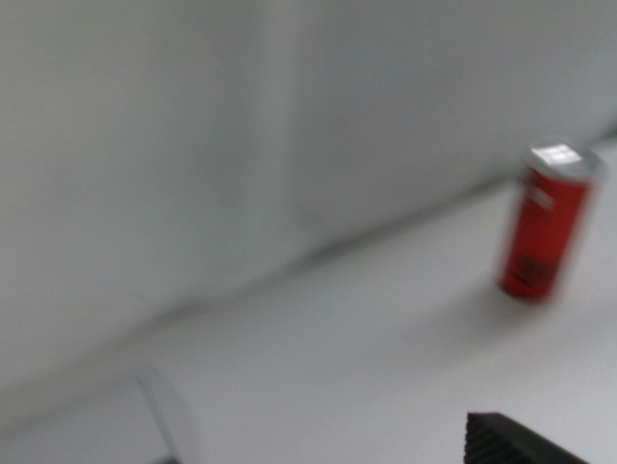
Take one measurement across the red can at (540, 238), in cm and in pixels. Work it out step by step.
True span ≈ 13.3 cm
Edge pixels: (522, 297), (570, 143)
Span in the image = √((570 − 522)² + (297 − 143)²) = 161 px
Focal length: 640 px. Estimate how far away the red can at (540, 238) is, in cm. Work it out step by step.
Distance from the camera = focal length × true span ÷ span in the image = 640 × 13.3 ÷ 161 = 52.9 cm
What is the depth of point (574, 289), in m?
0.54
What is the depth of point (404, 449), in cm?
46.7
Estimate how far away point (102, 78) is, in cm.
41.6
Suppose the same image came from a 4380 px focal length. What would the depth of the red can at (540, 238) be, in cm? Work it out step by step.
Distance from the camera = focal length × true span ÷ span in the image = 4380 × 13.3 ÷ 161 = 361.8 cm
